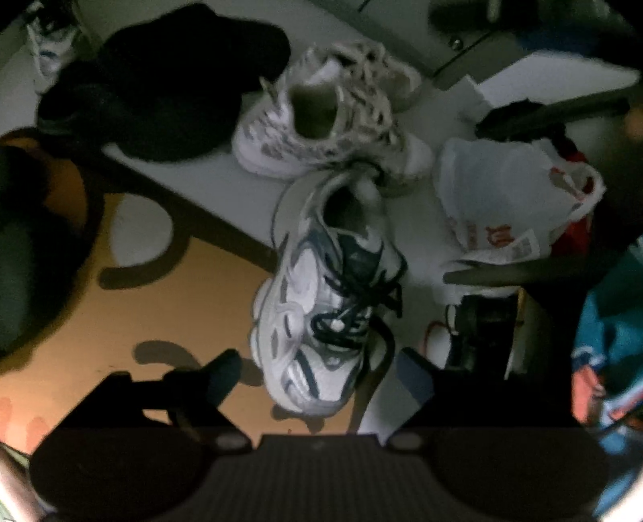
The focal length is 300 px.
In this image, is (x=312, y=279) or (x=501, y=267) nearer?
(x=312, y=279)

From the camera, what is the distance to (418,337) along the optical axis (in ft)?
1.337

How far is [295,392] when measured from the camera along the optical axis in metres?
0.258

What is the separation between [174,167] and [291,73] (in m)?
0.174

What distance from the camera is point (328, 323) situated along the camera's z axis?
0.831 ft

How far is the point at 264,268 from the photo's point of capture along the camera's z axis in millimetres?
323

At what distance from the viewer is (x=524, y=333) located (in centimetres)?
35.3

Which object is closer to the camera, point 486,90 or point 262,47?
point 262,47

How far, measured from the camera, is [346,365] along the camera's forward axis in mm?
263

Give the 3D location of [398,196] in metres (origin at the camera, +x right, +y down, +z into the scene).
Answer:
(0.121, -0.126, 0.411)

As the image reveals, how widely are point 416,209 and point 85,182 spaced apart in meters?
0.445

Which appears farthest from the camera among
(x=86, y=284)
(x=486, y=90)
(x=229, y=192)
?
(x=486, y=90)

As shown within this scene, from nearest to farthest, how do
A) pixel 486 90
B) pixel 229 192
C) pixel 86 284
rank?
1. pixel 86 284
2. pixel 229 192
3. pixel 486 90

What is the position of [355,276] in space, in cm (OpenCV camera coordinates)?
(3.3, -0.6, 24.3)

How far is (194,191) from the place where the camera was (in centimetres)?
29.7

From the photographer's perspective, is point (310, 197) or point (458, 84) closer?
point (310, 197)

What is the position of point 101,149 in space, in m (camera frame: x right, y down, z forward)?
(-0.242, -0.153, 0.252)

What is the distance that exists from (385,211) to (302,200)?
3.95 inches

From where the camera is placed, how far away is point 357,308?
0.248m

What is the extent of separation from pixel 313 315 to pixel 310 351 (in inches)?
1.27

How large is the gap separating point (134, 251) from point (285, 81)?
257 mm

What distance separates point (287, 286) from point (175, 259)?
0.123m

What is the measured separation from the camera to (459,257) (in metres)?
0.456
